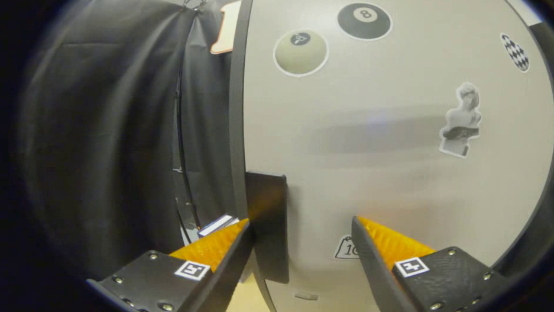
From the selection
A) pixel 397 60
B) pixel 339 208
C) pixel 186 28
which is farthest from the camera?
pixel 186 28

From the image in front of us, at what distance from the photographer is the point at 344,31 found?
10.7cm

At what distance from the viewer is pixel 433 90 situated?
9.2 cm

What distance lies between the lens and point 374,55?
103 mm

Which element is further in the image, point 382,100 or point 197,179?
point 197,179

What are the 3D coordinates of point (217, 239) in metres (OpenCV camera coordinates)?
(-0.041, 0.063, 0.114)

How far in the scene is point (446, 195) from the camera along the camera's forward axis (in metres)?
0.100

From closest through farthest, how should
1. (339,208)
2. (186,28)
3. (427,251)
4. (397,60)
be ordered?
1. (427,251)
2. (397,60)
3. (339,208)
4. (186,28)

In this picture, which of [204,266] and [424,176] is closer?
[204,266]

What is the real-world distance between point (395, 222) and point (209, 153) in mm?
725

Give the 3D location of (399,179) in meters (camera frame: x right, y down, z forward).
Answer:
(0.083, 0.020, 0.113)

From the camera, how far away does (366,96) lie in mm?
112

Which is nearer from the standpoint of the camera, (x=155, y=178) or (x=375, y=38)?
(x=375, y=38)

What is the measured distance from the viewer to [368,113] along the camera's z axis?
114mm

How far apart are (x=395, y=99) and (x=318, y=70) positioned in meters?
0.058

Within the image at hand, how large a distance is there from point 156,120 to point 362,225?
727 millimetres

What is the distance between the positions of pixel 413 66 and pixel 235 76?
0.453ft

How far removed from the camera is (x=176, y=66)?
60.5cm

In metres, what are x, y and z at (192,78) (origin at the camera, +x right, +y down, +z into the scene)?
(-0.354, -0.347, 0.675)

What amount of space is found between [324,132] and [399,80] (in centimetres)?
6.8

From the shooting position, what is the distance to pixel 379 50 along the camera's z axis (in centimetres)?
10.1

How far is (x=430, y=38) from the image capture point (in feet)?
0.266
